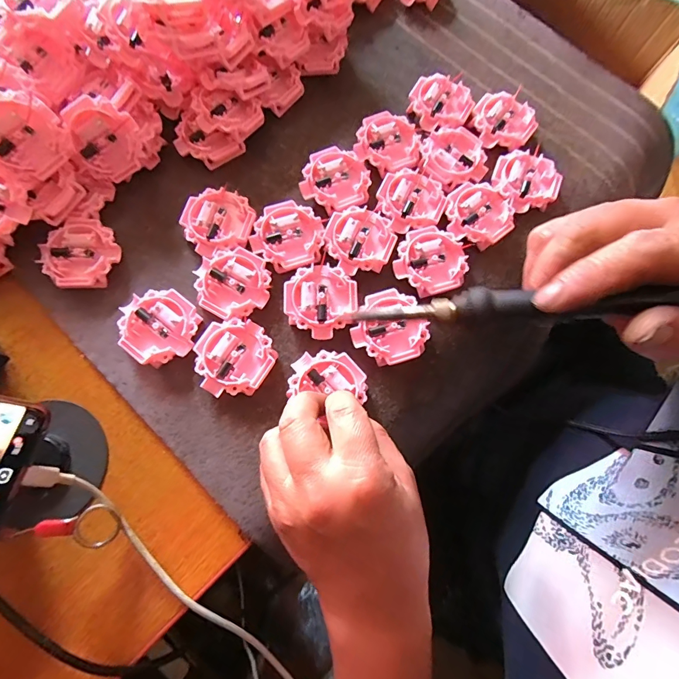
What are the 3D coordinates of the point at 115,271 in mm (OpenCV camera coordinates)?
(-169, -51, 288)

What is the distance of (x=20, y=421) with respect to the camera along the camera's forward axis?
0.666 feet

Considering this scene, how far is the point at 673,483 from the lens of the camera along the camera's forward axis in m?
0.230

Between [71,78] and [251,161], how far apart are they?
5.45 inches

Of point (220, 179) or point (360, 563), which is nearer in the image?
point (360, 563)

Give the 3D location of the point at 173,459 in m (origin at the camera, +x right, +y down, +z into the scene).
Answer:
(-0.114, 0.082, 0.264)

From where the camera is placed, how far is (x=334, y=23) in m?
0.311

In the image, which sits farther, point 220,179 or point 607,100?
point 607,100

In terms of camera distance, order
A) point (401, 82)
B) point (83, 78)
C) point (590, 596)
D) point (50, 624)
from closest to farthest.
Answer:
point (590, 596), point (50, 624), point (83, 78), point (401, 82)

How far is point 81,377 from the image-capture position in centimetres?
27.5

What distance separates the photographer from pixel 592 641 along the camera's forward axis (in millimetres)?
199

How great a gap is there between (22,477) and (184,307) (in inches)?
5.22

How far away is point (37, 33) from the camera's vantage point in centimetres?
26.7

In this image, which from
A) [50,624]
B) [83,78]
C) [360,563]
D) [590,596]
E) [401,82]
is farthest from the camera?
[401,82]

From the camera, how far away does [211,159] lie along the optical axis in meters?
0.305

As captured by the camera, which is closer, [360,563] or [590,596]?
[360,563]

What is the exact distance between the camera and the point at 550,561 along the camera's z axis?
250 millimetres

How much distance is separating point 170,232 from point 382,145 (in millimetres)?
184

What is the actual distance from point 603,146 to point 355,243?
24.7 centimetres

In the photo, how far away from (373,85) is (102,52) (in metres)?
0.216

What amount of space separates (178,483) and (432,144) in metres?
0.324

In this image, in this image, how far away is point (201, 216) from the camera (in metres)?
0.286

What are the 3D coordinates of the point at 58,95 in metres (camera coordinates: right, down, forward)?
(-0.209, -0.181, 0.285)
